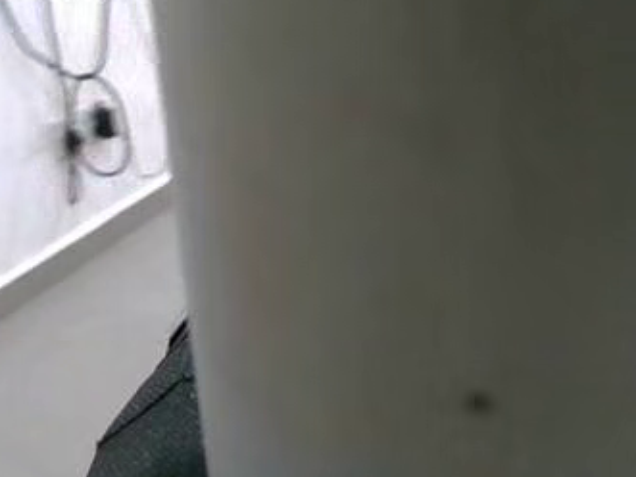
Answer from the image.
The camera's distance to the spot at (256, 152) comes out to 0.049 metres.
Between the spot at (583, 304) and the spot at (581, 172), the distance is 0.009 metres.
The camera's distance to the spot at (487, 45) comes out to 0.040 metres.
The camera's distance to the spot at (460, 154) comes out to 0.043 metres.
